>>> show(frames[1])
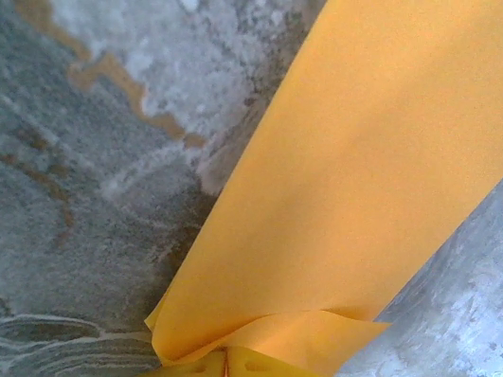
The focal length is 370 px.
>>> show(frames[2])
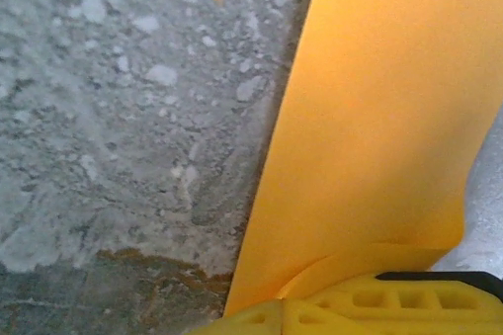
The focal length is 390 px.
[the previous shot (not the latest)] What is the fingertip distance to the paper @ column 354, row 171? Around 57 millimetres to the paper @ column 354, row 171.
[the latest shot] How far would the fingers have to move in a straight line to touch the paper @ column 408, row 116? About 61 millimetres.
